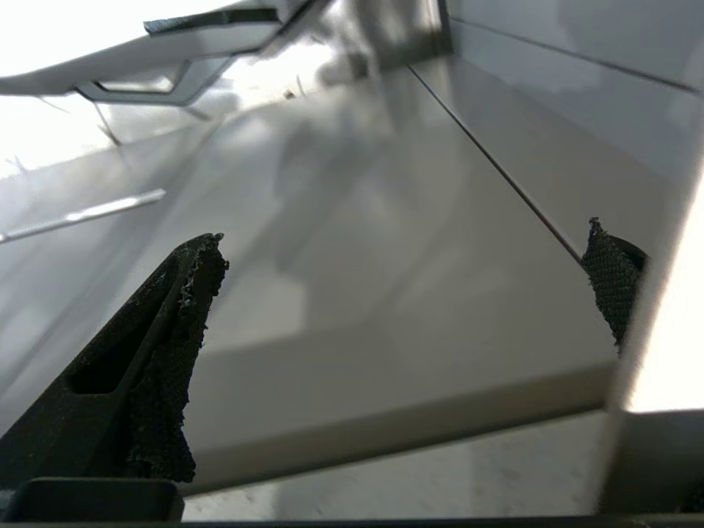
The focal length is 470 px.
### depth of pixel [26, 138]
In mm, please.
787 mm

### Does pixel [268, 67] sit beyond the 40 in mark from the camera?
No

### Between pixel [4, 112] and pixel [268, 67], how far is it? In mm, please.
438 mm

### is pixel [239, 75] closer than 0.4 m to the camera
No

